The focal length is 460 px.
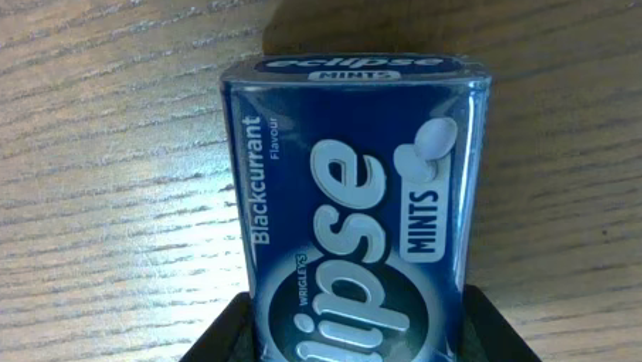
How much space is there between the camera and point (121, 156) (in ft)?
0.318

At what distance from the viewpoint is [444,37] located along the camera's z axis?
3.10 inches

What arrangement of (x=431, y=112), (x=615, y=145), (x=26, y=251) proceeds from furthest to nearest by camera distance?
(x=26, y=251)
(x=615, y=145)
(x=431, y=112)

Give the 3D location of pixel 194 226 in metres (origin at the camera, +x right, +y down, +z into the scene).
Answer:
(-0.027, 0.010, 0.101)

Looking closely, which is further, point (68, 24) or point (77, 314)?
point (77, 314)

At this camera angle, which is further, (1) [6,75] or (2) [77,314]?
(2) [77,314]

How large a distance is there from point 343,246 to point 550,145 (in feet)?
0.148

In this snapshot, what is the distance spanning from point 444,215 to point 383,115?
0.056 feet

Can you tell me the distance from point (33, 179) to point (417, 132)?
8.5 centimetres

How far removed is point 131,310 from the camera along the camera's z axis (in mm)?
112

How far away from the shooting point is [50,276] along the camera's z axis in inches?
4.39

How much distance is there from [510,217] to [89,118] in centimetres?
8.7

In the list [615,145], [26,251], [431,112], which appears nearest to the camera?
[431,112]

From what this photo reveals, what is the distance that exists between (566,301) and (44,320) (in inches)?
4.77

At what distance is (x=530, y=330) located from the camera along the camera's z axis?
9.9 centimetres

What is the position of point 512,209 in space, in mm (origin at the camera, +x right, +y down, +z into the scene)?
(38, 6, 89)

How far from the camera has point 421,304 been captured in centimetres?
7.1

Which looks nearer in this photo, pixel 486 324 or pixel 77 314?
pixel 486 324

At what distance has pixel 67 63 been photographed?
91mm

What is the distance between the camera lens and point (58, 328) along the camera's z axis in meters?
0.117

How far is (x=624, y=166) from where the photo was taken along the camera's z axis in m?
0.083

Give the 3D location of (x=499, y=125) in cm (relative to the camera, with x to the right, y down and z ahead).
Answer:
(3.3, -1.0, 8.3)

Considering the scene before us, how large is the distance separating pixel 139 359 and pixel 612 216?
0.369 ft
